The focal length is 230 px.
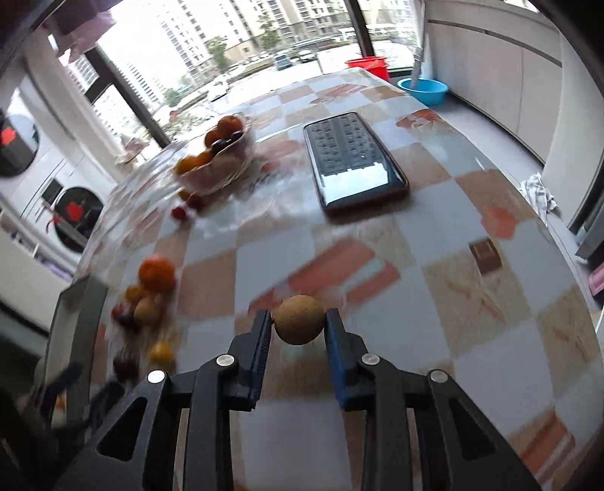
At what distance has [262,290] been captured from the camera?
16.5 cm

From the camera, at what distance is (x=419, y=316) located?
11.8cm

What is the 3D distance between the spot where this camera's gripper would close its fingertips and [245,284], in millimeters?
61

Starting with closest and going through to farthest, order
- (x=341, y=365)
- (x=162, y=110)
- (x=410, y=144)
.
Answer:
(x=341, y=365) < (x=410, y=144) < (x=162, y=110)

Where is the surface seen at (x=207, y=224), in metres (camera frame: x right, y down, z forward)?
(-0.095, -0.036, 0.235)

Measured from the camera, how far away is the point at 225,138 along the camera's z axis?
0.833 feet

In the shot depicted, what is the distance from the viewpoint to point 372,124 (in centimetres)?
23.1

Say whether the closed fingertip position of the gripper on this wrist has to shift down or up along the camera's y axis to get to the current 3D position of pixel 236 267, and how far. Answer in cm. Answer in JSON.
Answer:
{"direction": "up", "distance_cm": 2.9}

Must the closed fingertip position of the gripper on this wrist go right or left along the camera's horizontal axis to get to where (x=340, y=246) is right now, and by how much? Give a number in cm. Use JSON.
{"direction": "right", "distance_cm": 3.0}

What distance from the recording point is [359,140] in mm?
207

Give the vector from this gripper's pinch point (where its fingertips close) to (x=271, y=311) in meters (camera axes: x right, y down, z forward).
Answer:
(-0.017, 0.000, 0.024)

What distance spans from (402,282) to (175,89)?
3.636m

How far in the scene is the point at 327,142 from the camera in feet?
0.739

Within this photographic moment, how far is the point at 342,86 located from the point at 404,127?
0.658 feet

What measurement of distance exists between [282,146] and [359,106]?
0.128 m

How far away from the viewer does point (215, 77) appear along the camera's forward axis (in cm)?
246.3

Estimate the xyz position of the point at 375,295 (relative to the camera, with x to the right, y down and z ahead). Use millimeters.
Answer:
(49, 23, 135)

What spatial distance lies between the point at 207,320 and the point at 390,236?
0.151 metres

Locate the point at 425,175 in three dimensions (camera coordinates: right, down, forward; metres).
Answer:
(0.111, -0.071, 0.167)

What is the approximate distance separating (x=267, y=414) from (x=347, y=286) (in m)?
0.096

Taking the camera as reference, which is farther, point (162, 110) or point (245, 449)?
point (162, 110)

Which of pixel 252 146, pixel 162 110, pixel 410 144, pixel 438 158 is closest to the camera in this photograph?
pixel 438 158

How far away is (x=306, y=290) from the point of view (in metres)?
0.154

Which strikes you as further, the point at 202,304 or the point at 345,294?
the point at 202,304

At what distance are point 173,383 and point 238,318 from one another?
0.315 ft

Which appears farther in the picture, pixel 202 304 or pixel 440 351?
pixel 202 304

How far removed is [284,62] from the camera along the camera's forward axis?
2.512 meters
